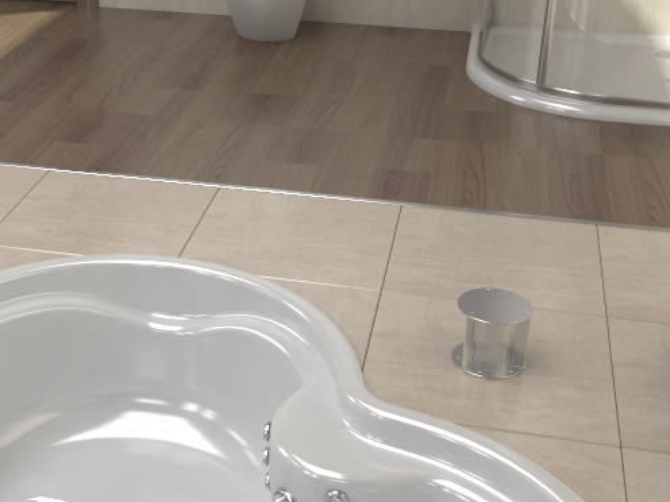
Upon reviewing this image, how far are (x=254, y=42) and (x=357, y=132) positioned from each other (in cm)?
99

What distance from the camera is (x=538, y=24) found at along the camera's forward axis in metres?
3.91

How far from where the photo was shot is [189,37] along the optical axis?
457cm

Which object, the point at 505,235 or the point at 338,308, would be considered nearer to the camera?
the point at 338,308

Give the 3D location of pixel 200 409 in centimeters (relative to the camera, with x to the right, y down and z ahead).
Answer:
(-33, 39, 290)

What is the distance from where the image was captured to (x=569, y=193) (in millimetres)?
3367

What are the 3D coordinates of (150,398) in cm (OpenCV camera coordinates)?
(-45, 36, 292)

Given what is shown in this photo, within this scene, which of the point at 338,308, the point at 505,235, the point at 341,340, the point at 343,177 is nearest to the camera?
the point at 341,340

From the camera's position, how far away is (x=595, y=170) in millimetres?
3522

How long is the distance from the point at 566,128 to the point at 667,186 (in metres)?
0.48

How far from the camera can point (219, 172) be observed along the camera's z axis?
3.39 m

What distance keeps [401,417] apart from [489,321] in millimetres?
280

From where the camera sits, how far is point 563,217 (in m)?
3.21

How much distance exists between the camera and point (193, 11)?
16.0 ft

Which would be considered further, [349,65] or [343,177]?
[349,65]

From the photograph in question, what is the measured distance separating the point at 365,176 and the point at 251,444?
3.08ft

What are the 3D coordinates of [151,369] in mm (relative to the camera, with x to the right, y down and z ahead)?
(-446, 289, 2901)

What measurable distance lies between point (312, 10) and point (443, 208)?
182 cm

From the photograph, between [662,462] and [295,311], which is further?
[295,311]

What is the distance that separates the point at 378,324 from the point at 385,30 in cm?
231

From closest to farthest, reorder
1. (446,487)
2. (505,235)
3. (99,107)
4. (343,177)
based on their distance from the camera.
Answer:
(446,487), (505,235), (343,177), (99,107)

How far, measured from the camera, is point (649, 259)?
3024 mm

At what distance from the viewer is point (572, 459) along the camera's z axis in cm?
226
